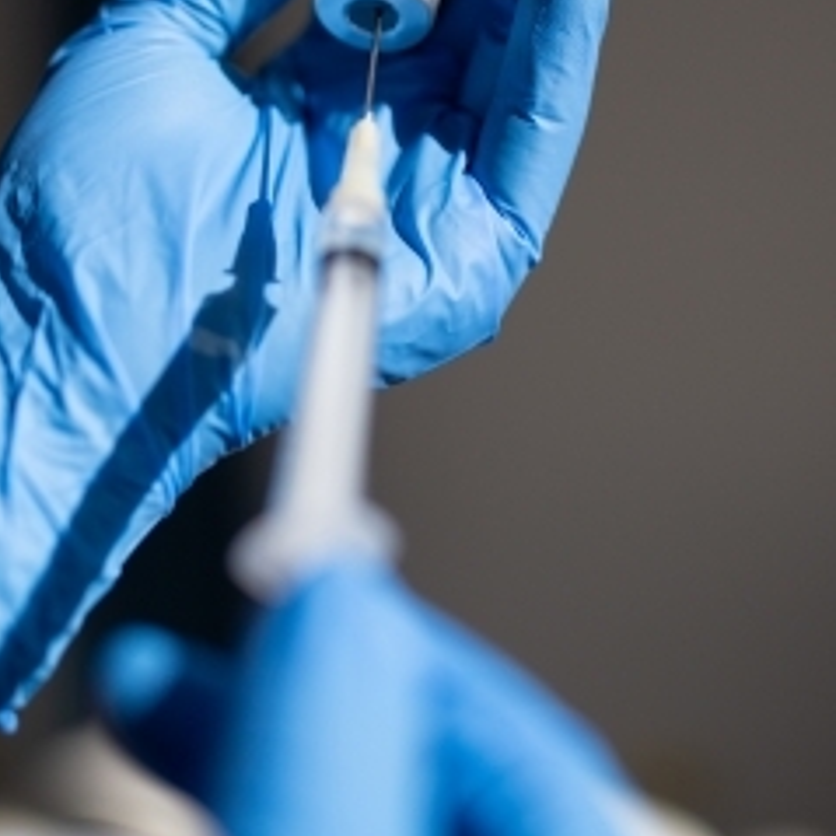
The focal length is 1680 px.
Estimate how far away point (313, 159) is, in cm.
30.4
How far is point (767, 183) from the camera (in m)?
0.362
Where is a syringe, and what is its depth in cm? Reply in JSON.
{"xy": [330, 393], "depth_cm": 20.8}
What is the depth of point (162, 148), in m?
0.292
